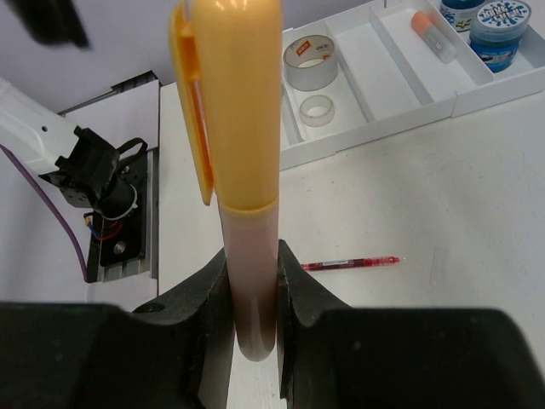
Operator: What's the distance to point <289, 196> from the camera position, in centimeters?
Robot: 46.9 cm
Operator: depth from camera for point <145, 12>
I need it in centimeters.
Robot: 59.6 cm
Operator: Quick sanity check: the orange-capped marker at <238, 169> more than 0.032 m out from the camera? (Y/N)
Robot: Y
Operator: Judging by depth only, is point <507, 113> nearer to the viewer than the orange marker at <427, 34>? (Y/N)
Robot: Y
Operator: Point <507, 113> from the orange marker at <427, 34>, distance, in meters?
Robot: 0.185 m
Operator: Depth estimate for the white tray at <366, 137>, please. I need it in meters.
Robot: 0.466 m
